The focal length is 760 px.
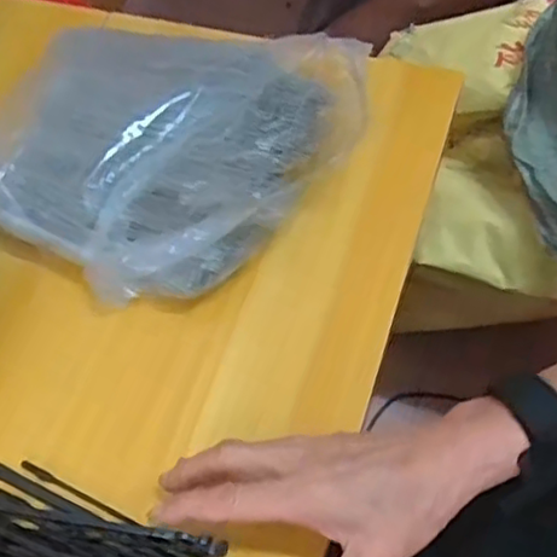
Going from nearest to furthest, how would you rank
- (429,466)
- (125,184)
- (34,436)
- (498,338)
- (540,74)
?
(429,466) < (34,436) < (125,184) < (540,74) < (498,338)

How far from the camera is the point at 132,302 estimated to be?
1.587 feet

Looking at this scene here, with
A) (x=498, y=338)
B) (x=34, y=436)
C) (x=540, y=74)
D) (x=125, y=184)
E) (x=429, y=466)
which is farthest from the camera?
(x=498, y=338)

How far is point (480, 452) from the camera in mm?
349

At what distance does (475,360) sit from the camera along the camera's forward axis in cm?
96.1

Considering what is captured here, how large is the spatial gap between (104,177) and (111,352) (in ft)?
0.369

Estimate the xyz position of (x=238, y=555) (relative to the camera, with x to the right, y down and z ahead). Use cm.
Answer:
(-2.1, 14.8, 40.2)

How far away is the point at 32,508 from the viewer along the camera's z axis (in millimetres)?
424

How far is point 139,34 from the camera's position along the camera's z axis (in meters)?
0.587

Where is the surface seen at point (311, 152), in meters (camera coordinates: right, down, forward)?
(0.022, -0.083, 0.509)

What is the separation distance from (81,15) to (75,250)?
0.823ft

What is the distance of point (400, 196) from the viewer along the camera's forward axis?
21.63 inches

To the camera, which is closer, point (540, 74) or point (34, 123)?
point (34, 123)

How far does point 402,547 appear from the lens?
348 millimetres

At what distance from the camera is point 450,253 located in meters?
0.702

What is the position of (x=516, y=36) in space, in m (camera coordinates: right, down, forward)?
(0.229, -0.232, 0.728)

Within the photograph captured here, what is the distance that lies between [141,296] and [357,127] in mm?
181

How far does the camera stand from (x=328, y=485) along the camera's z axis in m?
0.358

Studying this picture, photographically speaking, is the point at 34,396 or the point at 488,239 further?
the point at 488,239

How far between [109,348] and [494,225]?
38.7 cm

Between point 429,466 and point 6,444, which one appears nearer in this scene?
point 429,466

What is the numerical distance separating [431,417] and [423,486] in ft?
2.109
